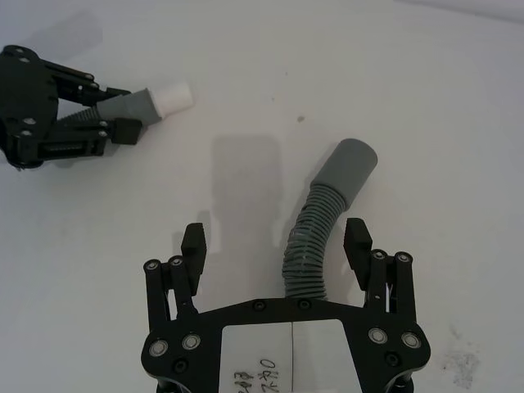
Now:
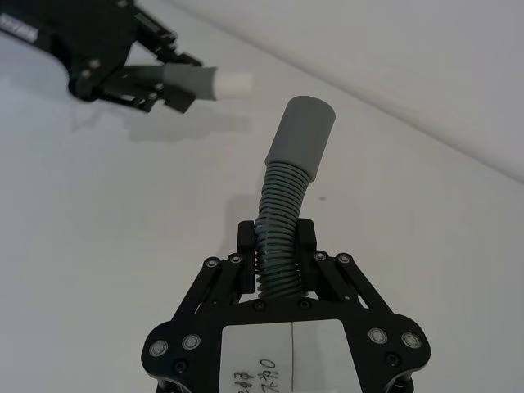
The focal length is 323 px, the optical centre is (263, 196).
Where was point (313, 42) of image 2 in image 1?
out of view
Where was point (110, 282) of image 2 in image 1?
[74, 274]
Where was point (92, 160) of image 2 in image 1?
hidden
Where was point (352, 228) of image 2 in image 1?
hidden
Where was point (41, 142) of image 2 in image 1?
out of view
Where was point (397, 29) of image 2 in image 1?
out of view
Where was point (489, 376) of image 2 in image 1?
out of view
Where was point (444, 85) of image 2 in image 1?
out of view
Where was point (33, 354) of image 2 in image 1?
out of view
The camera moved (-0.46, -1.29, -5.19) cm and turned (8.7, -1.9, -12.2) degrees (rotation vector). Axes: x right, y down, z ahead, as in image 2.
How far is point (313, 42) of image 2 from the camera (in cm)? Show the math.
Same point in image 1: out of view, so can't triangulate
Depth ≈ 35.6 cm
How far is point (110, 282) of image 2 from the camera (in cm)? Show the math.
Same point in image 1: (74, 274)
Lens distortion: small
With the camera's turn undone = (74, 274) rotated by (-8.7, 1.9, 12.2) degrees = (63, 283)
Disparity in x = 63 − 110 = -47 px
Pixels from centre = 63 − 263 = -200 px
Depth = (focal length × move right − pixels from centre × move ahead) ÷ disparity = (323 × (-0.46) − (-200) × (-5.19)) ÷ (-47) = (-148.58 − 1038) ÷ (-47) = -1186.58 ÷ (-47) = 25.2 cm
